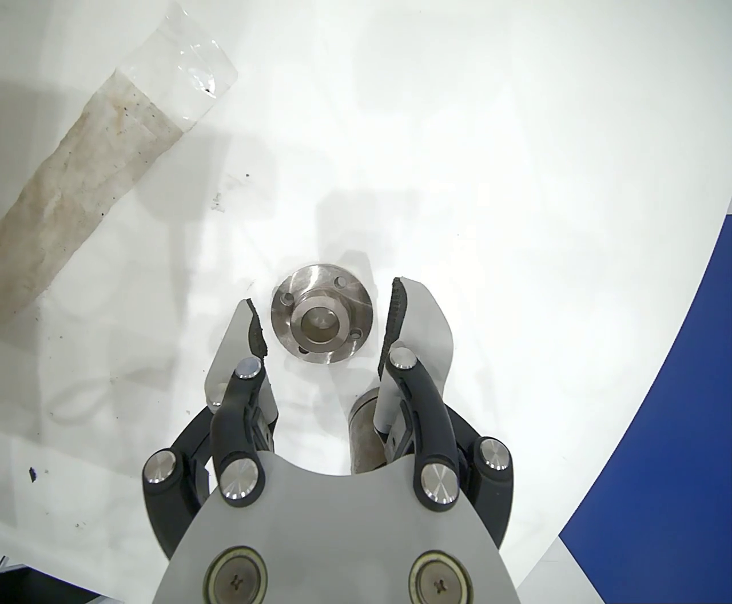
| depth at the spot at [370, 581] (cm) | 5 |
